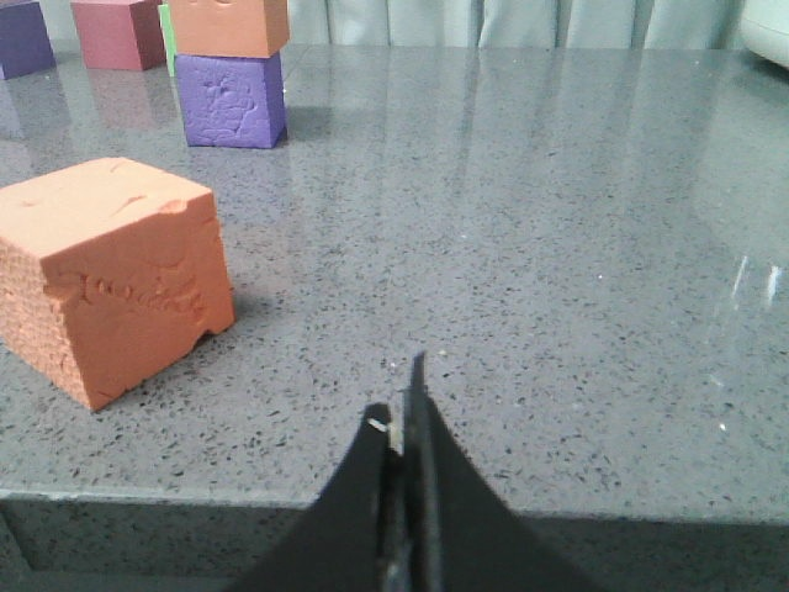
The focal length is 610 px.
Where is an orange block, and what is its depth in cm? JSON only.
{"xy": [212, 27], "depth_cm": 37.8}
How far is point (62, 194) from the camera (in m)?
0.211
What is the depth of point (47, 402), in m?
0.209
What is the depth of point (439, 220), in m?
0.329
